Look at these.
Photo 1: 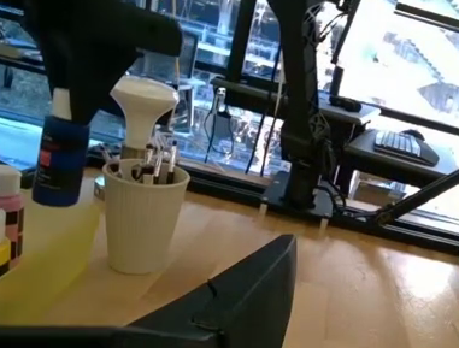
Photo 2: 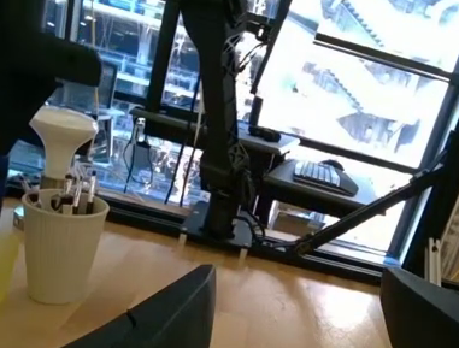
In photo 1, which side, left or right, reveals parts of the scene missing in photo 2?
left
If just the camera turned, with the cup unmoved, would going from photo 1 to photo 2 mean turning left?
no
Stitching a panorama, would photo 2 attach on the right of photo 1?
yes
